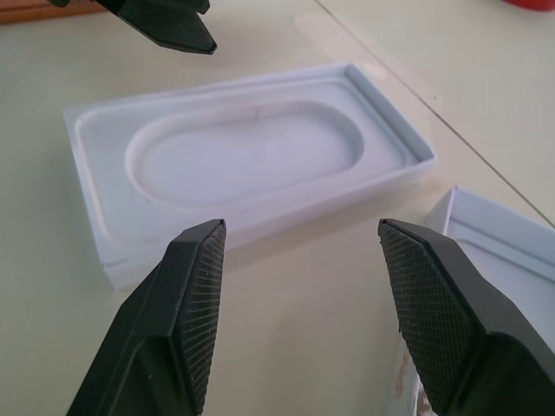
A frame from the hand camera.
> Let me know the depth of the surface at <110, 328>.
61 millimetres
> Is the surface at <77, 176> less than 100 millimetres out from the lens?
no
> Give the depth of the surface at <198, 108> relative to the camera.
216 millimetres
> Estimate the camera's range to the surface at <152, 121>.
205 millimetres
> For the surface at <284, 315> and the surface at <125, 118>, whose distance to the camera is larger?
the surface at <125, 118>
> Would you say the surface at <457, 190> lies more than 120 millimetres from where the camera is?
yes
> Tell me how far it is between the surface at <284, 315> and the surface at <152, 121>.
138 millimetres
